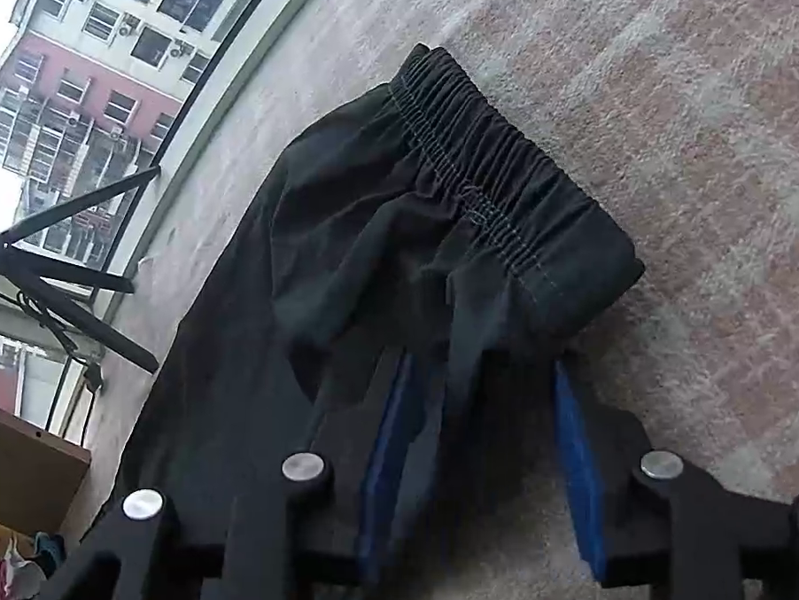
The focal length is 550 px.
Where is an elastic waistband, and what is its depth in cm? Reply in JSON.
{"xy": [555, 240], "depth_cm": 13.0}
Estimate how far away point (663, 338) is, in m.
0.124
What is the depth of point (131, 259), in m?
0.466
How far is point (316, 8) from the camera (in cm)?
34.8
